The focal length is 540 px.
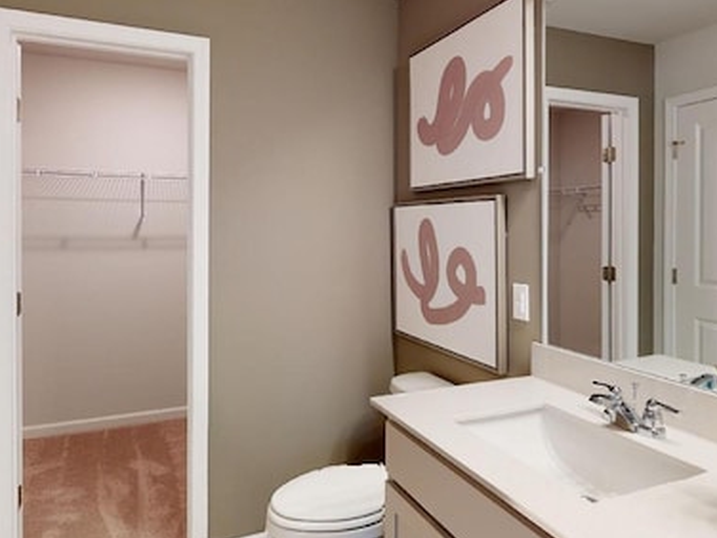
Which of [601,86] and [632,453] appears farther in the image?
[601,86]

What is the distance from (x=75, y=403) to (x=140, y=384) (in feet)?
1.30

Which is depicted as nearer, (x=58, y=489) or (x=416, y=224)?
(x=416, y=224)

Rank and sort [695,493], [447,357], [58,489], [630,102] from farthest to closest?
[58,489] > [447,357] > [630,102] > [695,493]

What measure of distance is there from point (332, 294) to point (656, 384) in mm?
1361

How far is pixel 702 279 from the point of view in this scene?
51.3 inches

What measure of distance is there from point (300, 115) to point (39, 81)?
2.10 metres

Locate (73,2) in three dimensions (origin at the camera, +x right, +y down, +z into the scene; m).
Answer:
(-1.04, -0.98, 1.94)

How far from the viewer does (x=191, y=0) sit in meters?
2.09

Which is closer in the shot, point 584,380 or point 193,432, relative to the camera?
point 584,380

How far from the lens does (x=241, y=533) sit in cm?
230

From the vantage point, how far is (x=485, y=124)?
1843 mm

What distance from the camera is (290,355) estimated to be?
234 centimetres

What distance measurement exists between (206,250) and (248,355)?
0.47 metres

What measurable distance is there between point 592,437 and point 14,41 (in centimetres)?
223

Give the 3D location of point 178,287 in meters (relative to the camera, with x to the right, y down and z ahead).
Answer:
(-1.26, 0.12, 3.81)

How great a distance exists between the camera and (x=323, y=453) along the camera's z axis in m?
2.42

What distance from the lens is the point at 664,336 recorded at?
1.40 metres

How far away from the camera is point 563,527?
0.88 meters

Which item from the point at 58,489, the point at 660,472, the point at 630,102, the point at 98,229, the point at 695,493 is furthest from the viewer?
the point at 98,229

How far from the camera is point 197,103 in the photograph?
211cm

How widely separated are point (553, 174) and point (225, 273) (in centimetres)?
130

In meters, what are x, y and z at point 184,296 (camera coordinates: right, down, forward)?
(-1.22, 0.19, 3.81)
